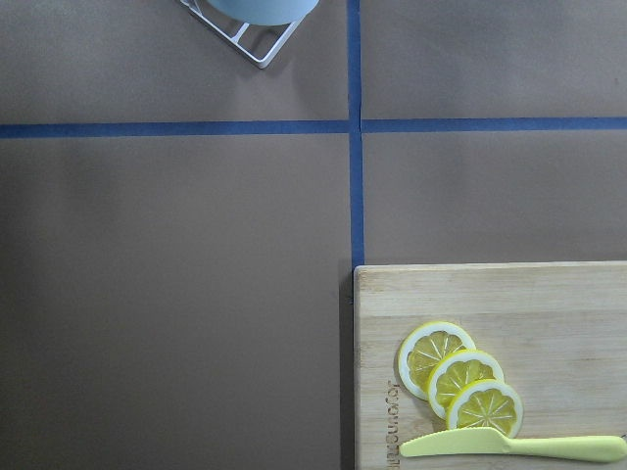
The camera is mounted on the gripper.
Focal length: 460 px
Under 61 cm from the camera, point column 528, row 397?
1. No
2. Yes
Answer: 2
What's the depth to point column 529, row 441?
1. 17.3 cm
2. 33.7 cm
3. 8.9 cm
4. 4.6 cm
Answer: 2
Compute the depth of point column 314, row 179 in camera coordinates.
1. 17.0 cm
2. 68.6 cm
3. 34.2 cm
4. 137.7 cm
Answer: 3
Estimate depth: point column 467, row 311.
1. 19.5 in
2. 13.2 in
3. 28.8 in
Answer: 2
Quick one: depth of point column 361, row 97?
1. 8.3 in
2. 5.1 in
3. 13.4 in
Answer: 3
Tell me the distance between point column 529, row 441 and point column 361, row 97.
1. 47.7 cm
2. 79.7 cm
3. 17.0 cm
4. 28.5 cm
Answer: 4
